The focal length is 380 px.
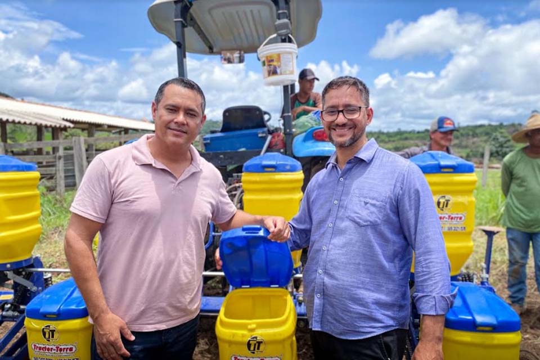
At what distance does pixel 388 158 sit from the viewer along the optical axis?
1634 millimetres

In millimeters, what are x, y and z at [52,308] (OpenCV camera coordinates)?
(-1206, 711, 2086)

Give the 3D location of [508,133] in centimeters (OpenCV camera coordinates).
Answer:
(2126, -413, 3356)

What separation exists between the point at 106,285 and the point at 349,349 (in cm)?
105

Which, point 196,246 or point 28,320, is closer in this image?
point 196,246

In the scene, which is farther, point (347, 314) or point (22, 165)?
point (22, 165)

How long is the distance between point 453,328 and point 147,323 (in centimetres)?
152

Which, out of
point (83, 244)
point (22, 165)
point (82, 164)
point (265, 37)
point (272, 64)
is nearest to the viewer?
point (83, 244)

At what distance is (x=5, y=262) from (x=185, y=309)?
181cm

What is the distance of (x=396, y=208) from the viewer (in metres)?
1.56

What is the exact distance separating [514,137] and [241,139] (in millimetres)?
2780

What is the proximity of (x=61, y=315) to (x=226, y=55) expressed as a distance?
360 centimetres

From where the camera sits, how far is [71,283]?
95.0 inches

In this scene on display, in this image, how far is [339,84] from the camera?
5.45 ft

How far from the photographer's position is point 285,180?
2805mm

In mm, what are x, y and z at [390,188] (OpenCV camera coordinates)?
(498, 34, 1557)

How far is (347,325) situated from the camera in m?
1.55

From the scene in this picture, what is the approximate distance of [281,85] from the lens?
326 centimetres

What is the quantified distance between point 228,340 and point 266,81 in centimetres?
222

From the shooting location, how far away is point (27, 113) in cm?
1120

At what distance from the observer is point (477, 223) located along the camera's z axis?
7035 millimetres

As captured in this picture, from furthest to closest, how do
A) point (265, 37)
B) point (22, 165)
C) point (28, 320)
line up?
point (265, 37) → point (22, 165) → point (28, 320)

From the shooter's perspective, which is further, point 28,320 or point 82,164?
point 82,164
